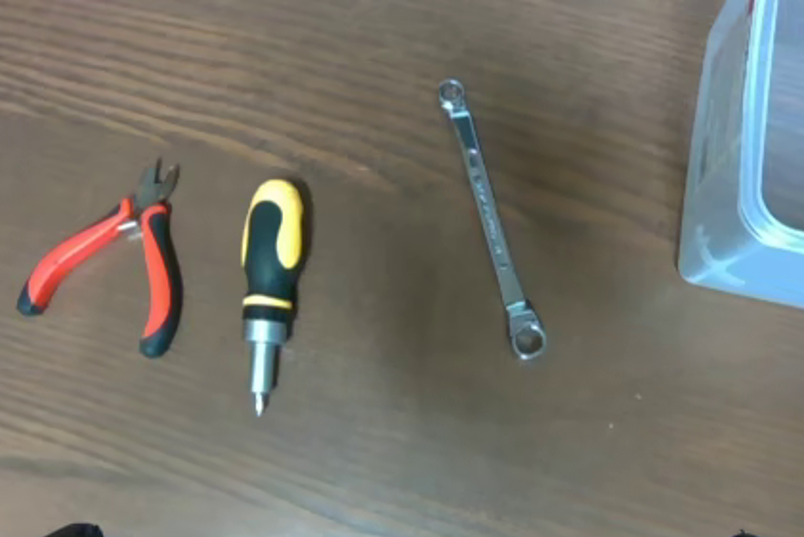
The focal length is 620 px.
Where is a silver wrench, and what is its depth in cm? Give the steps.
Pixel: (489, 214)
Endpoints: (452, 78), (533, 357)
Size in pixels = √((533 - 452)² + (357 - 78)²) = 291 px
Actual size ≈ 16.5 cm
Distance from the camera = focal length × actual size / size in pixels = 620 × 16.5 / 291 = 35.2 cm
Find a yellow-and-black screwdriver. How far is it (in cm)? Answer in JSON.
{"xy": [270, 258], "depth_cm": 31.1}
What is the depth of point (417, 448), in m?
0.32
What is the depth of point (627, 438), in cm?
31.9
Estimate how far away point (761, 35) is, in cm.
25.5
